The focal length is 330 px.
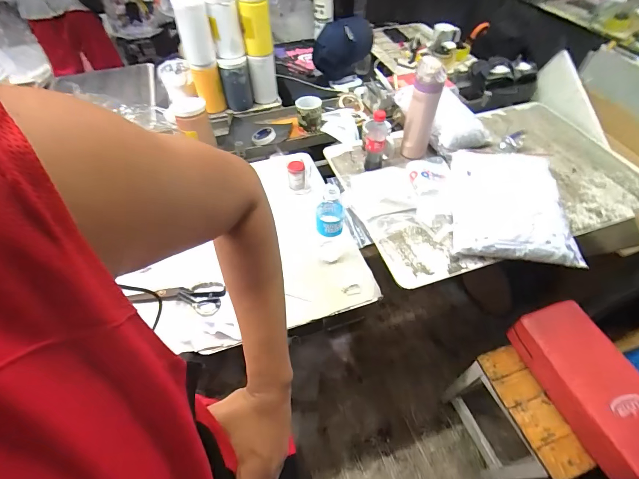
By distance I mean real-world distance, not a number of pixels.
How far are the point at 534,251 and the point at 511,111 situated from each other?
2.312ft

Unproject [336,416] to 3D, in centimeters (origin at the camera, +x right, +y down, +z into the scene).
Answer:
(6.5, 68.7, 127.7)

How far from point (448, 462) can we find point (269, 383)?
1.15m

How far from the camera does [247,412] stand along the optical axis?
0.37m

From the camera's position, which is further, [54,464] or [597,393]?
[597,393]

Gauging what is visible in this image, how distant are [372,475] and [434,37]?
1764 millimetres

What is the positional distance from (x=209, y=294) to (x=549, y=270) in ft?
4.17

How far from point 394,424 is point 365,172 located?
0.97 meters

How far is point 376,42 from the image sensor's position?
1.54 meters

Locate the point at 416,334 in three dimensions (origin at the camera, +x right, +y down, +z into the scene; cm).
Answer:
(43.8, 43.1, 149.5)

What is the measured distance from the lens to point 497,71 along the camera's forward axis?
120.8cm

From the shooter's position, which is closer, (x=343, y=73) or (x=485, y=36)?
(x=343, y=73)

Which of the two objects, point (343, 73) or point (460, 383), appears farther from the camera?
point (343, 73)

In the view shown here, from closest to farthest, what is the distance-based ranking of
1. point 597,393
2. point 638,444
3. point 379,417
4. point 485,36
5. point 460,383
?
point 638,444, point 597,393, point 460,383, point 379,417, point 485,36

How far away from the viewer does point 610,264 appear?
1.20 metres

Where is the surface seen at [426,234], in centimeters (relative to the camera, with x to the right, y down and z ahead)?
(27.1, -1.4, 84.0)

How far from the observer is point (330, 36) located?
1.15m

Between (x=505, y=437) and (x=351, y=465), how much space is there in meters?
0.56

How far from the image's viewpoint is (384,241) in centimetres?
81.8

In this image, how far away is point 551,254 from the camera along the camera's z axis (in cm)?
73.7

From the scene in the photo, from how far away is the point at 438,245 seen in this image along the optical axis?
0.82 metres

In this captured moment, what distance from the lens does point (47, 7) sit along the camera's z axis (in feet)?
6.02

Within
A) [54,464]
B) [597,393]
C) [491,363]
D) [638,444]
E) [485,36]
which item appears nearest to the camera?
[54,464]
